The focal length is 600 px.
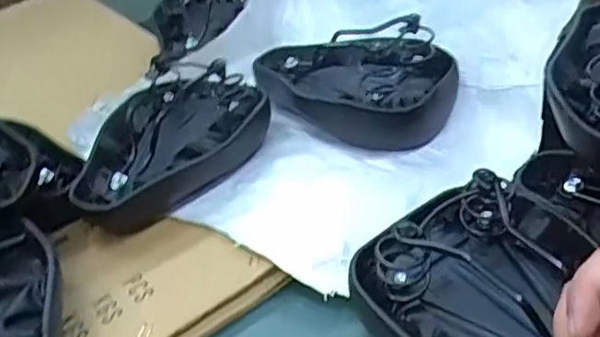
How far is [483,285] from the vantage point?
49.6cm

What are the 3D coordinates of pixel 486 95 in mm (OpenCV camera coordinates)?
(230, -90, 741)

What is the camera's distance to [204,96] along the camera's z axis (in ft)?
2.532

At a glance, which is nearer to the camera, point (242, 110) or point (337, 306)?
point (337, 306)

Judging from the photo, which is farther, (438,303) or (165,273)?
(165,273)

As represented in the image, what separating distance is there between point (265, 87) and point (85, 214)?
11.15 inches

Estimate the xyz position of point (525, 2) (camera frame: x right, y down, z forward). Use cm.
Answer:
(25.9, -19.0, 68.8)

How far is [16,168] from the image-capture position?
1.985 feet

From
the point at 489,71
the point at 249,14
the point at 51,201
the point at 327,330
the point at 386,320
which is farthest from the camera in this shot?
the point at 249,14

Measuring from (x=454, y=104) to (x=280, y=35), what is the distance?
326 millimetres

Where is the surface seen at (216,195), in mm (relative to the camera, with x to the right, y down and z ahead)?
(-95, 31, 684)

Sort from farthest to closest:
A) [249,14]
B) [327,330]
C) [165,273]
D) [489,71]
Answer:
[249,14], [489,71], [165,273], [327,330]

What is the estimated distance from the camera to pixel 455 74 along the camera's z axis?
2.336ft

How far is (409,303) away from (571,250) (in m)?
0.153

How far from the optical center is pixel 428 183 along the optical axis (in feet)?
2.296

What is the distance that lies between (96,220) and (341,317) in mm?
287

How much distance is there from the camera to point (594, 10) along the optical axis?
2.009ft

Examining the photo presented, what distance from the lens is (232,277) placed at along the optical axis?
58.0cm

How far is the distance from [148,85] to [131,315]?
0.959 feet

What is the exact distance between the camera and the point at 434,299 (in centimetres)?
49.4

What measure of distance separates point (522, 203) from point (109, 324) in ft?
1.287

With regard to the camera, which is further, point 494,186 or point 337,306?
point 337,306

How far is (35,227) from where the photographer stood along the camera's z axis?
56.8 cm
